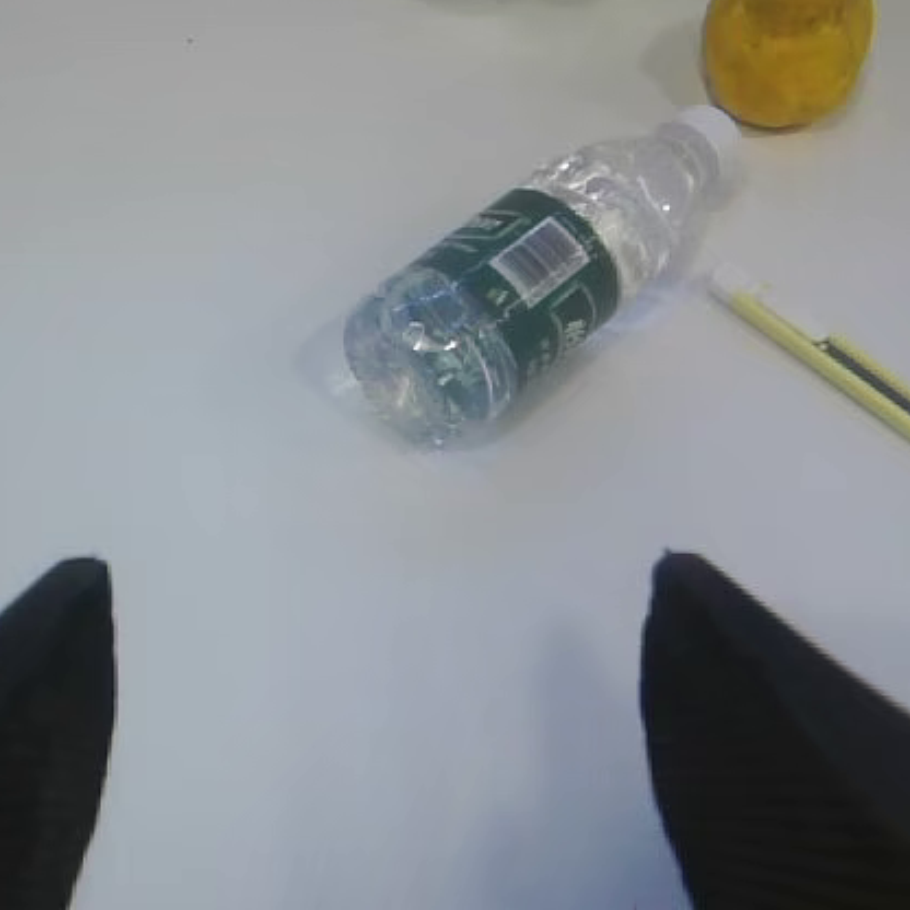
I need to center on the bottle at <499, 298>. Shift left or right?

right

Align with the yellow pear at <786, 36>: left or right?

right

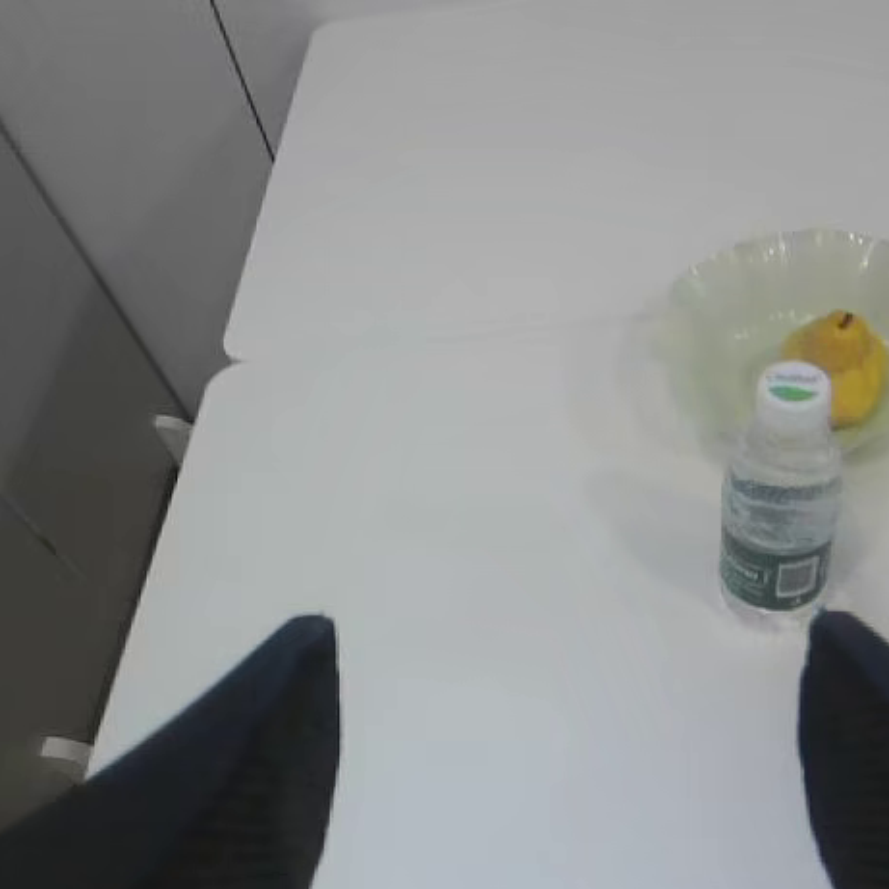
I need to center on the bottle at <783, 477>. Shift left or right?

right

